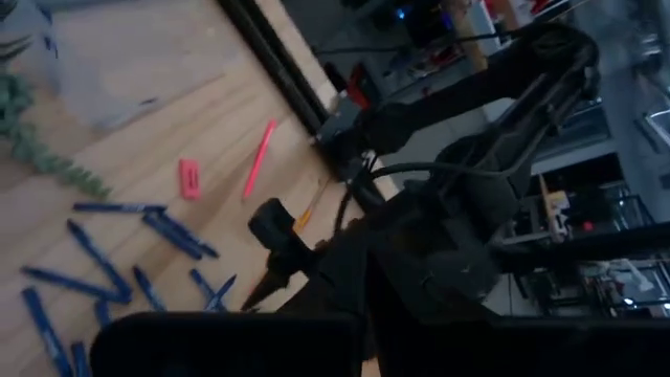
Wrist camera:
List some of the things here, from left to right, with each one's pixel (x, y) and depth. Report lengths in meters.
- green plant: [15, 92], 0.259 m
- blue pen: [47, 275], 0.284 m
- blue pen: [54, 348], 0.275 m
- blue pen: [79, 233], 0.310 m
- blue pen: [88, 206], 0.321 m
- blue pen: [103, 317], 0.306 m
- blue pen: [140, 276], 0.341 m
- blue pen: [165, 230], 0.376 m
- blue pen: [179, 228], 0.389 m
- blue pen: [207, 291], 0.396 m
- red pencil: [250, 182], 0.496 m

